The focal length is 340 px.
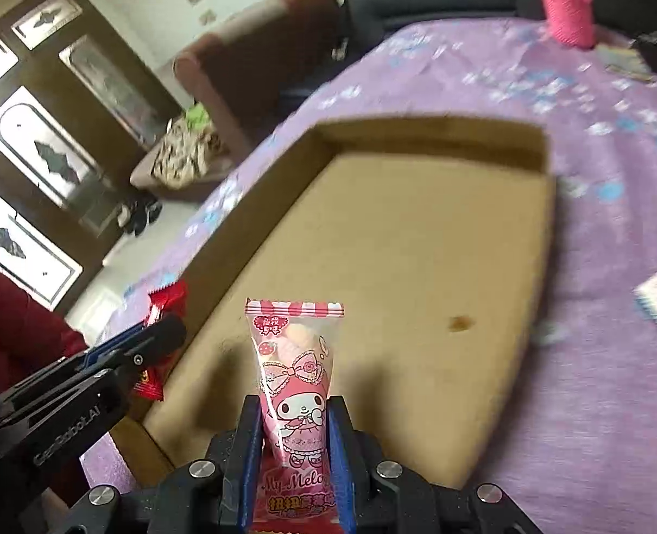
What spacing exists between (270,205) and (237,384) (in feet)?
0.495

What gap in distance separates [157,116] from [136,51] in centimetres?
76.3

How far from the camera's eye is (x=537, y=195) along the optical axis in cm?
19.3

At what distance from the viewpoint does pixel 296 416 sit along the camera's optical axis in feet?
0.336

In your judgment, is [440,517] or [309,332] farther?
[309,332]

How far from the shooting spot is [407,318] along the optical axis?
0.577 ft

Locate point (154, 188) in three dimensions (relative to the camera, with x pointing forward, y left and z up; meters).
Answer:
(2.308, 1.326, 0.656)

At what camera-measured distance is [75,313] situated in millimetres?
2253

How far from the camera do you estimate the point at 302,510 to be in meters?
0.086

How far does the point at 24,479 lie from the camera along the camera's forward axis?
5.5 cm

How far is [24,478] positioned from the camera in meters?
0.055

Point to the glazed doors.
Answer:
(8, 204)

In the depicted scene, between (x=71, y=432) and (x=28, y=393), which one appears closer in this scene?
(x=71, y=432)

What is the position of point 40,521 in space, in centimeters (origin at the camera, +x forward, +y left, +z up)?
(7.0, 12.5, -10.6)

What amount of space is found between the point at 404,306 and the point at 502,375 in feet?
0.257

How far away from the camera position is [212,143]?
151.7cm

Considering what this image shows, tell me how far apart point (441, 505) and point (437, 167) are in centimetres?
23.5

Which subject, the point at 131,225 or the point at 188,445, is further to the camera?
the point at 131,225
